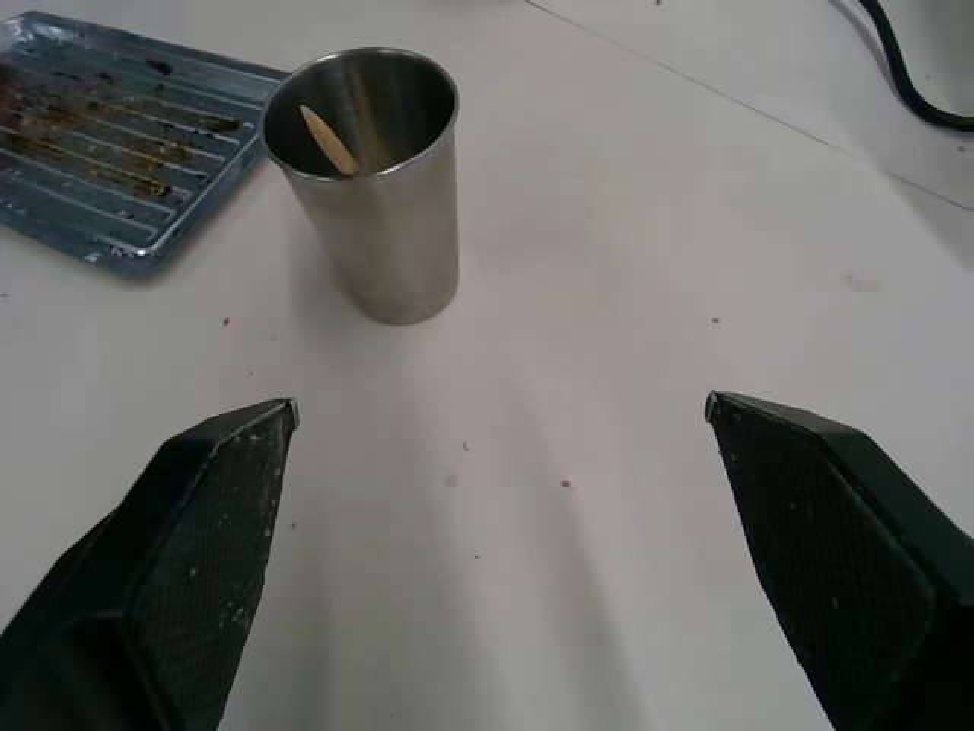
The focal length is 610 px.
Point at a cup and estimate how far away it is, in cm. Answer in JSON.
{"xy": [375, 181], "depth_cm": 19.1}
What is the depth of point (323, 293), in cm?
27.3
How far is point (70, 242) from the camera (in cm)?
28.8
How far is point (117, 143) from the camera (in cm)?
32.4
